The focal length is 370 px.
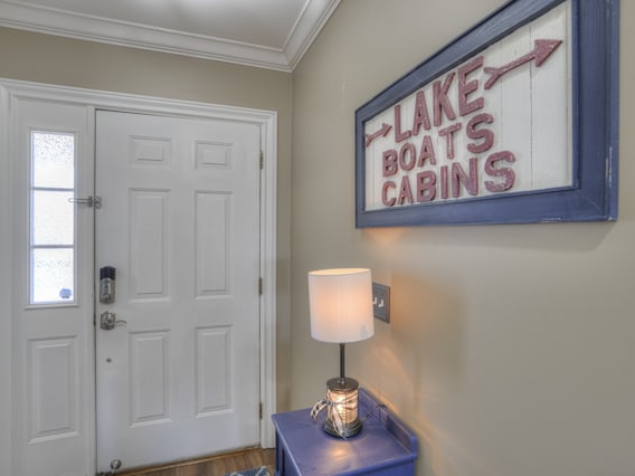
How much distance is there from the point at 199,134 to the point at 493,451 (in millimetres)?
2029

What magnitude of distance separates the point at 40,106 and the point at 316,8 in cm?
147

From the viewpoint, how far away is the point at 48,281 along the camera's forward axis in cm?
192

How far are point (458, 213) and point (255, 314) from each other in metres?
1.63

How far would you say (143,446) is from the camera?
2070 mm

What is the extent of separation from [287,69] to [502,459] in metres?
2.22

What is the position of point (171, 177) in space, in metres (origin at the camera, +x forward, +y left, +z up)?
(2.10, 0.82, 0.35)

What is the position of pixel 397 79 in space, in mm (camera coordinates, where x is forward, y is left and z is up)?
(1158, -252, 498)

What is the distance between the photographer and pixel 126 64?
2.03 m

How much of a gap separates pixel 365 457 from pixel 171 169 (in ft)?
5.76

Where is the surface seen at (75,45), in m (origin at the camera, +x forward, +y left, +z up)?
(1.94, 1.26, 1.01)

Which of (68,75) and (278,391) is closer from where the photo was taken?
(68,75)

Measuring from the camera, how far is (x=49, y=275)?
1.92 meters

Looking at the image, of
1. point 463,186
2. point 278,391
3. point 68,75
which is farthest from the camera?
point 278,391

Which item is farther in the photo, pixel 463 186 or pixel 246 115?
pixel 246 115

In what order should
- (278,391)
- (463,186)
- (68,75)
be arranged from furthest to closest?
(278,391) → (68,75) → (463,186)

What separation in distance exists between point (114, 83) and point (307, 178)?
116cm

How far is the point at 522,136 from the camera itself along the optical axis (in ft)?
2.44

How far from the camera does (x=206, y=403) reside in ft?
7.15

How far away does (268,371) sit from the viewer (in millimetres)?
2279

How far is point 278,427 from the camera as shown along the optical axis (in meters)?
1.22

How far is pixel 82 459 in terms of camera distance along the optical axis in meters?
1.95

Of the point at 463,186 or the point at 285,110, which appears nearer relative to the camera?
the point at 463,186
